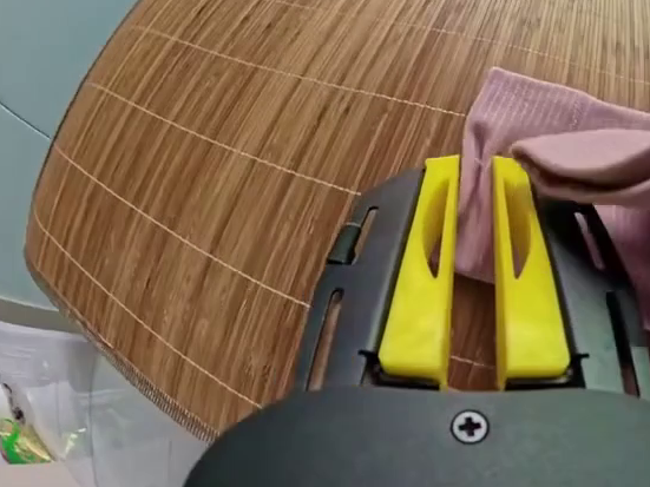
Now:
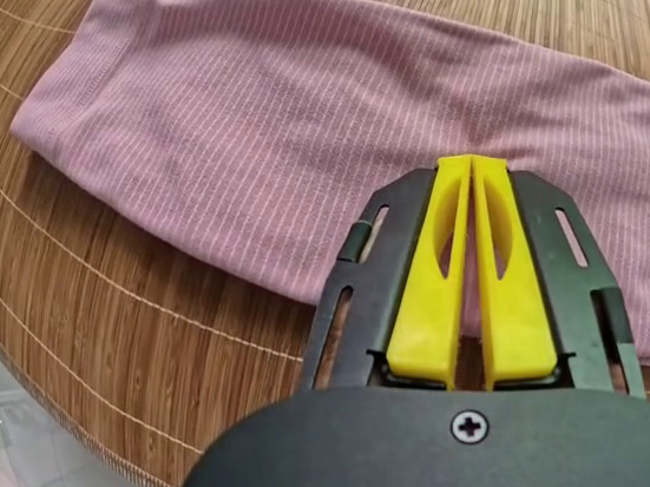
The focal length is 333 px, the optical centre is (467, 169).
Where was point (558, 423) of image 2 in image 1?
on the gripper
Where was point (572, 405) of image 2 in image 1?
on the gripper
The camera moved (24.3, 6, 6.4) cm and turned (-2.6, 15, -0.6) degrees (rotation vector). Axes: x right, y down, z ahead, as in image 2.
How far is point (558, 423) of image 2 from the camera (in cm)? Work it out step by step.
In image 1: it moves with the camera, so can't triangulate
Estimated depth ~ 4.6 cm
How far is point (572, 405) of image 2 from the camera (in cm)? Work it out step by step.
In image 1: it moves with the camera, so can't triangulate
Estimated depth ~ 4.8 cm
